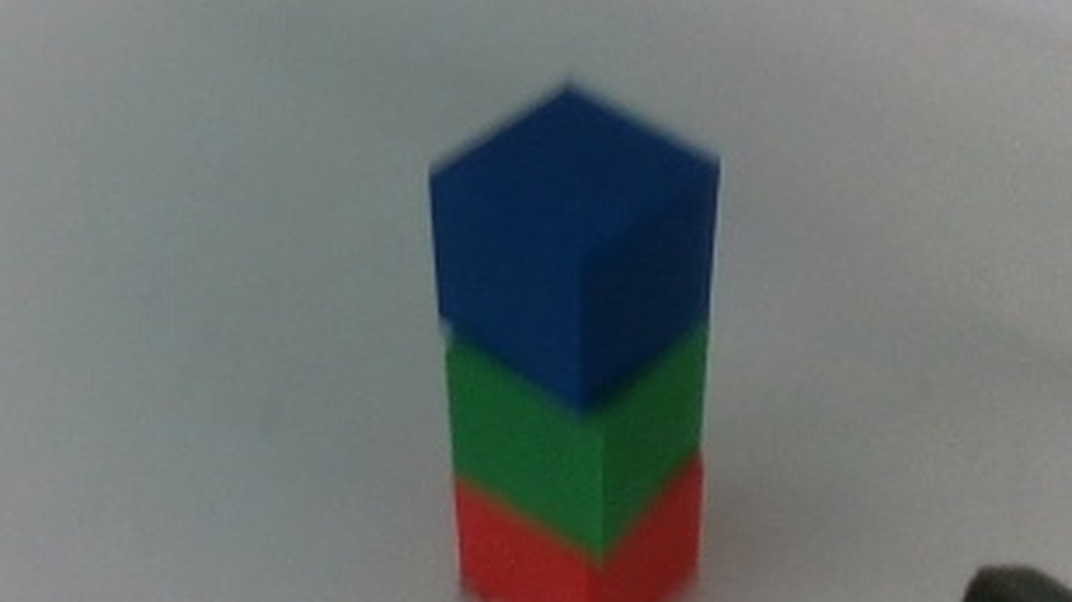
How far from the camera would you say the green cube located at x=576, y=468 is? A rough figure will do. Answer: 40 centimetres or so.
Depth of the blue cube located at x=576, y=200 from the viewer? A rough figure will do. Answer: Somewhere near 36 centimetres.
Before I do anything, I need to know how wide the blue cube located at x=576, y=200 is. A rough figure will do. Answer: roughly 8 centimetres
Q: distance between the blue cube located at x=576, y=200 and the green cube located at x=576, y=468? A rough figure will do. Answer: 7 centimetres or so.
